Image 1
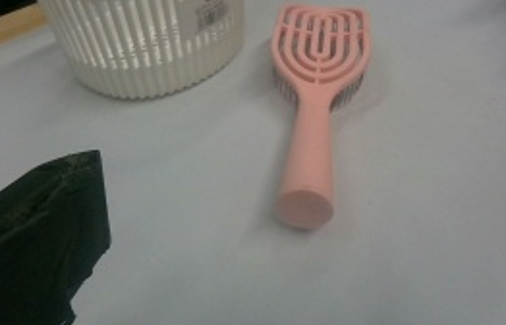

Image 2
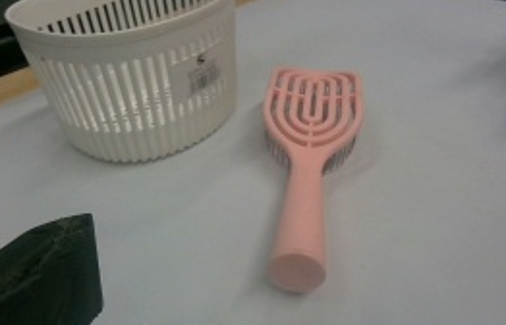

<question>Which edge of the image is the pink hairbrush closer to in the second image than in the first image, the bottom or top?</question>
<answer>bottom</answer>
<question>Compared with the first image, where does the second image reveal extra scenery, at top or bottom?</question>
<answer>top</answer>
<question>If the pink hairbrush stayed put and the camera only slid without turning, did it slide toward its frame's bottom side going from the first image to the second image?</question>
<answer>no</answer>
